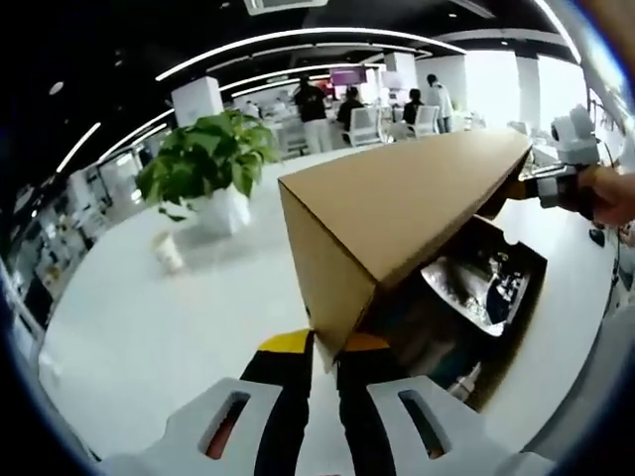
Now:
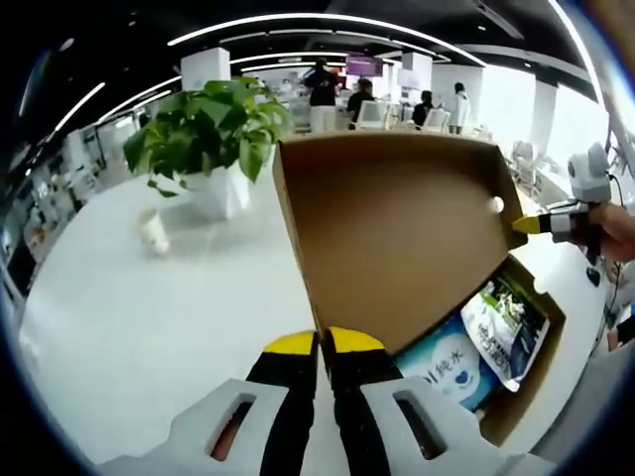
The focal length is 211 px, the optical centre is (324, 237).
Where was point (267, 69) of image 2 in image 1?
[257, 91]
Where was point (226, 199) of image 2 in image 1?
[229, 217]
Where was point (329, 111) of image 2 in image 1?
[322, 124]
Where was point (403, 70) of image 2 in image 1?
[387, 72]
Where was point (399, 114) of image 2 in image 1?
[390, 116]
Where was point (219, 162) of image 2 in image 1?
[218, 184]
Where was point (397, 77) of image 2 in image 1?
[382, 80]
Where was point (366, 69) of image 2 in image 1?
[350, 78]
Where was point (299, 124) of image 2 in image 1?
[293, 142]
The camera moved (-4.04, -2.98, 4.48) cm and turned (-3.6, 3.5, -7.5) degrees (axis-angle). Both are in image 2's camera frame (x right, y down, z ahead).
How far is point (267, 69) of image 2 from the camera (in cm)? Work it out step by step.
In image 1: (257, 91)
Lens distortion: too large to triangulate
Depth ≈ 440.6 cm
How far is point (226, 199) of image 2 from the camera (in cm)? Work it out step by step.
In image 1: (229, 217)
Lens distortion: too large to triangulate
Depth ≈ 40.3 cm
